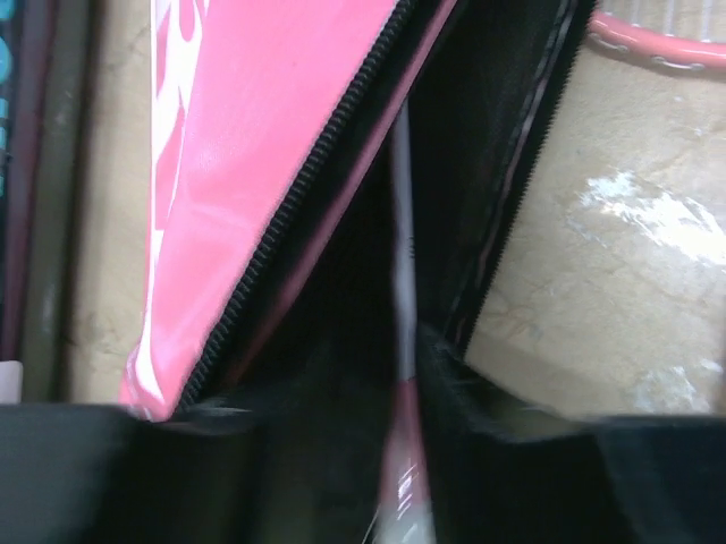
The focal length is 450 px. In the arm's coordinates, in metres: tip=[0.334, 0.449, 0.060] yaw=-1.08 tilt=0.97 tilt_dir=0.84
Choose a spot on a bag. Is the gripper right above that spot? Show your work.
Bag: at (270, 390)
Where the gripper would land: (367, 332)
Gap right in the image ≈ 0.012 m, after correcting for the viewing angle (in raw pixels, the point is left of the landing spot)
Gap up in the image ≈ -0.004 m
Image right, in the arm's axes = (cos(yaw), sin(yaw)) = (cos(-1.08), sin(-1.08)) = (0.471, -0.882)
Image up, in the arm's axes = (-sin(yaw), cos(yaw)) = (0.882, 0.471)
Move = gap right × image right + gap up × image up = 0.012 × (0.471, -0.882) + (-0.004) × (0.882, 0.471) = (0.002, -0.012) m
Target = tip + move = (0.334, 0.449) + (0.002, -0.012) = (0.336, 0.437) m
Length of the move = √(0.002² + (-0.012)²) = 0.012 m
Lined up (within 0.02 m)? 0.012 < 0.02, so yes
